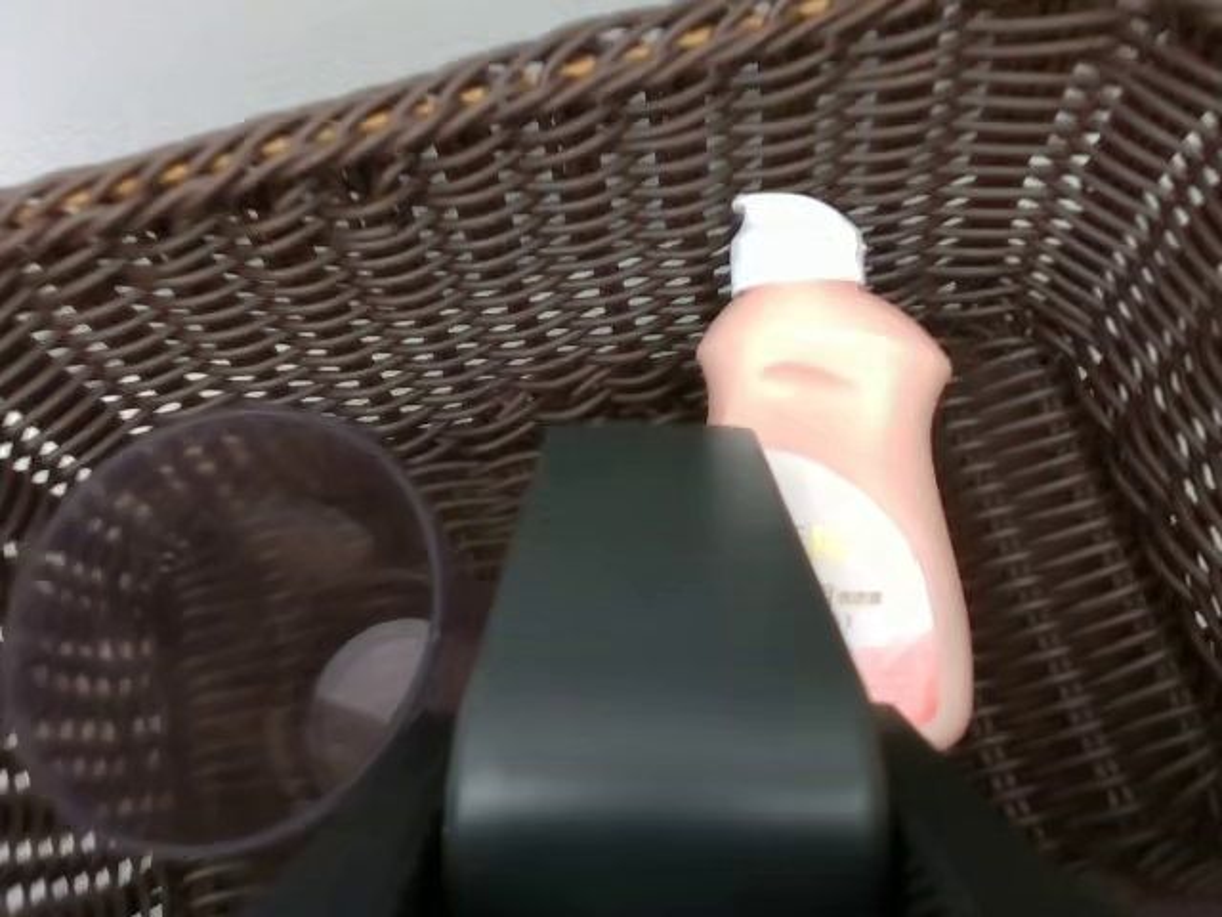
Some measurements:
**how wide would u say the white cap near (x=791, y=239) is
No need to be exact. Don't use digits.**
three centimetres

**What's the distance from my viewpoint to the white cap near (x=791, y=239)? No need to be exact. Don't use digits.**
twenty-four centimetres

